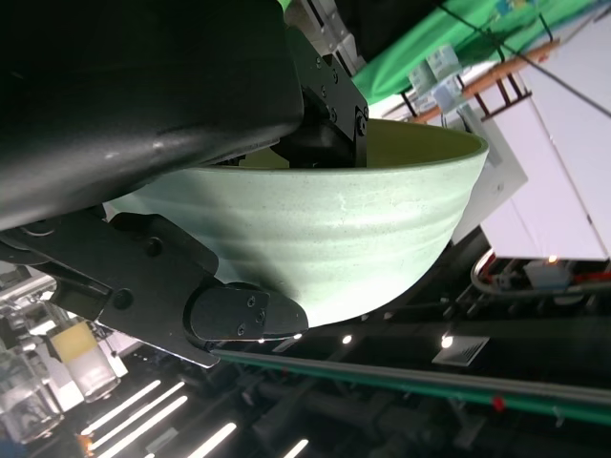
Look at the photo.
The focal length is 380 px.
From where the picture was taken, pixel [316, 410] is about 4.354 meters away.
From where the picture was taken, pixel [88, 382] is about 1.325 meters away.
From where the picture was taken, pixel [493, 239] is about 2.284 meters away.
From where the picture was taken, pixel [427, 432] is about 3.402 meters away.
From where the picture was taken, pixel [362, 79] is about 0.809 meters away.
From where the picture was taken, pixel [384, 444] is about 3.529 meters away.
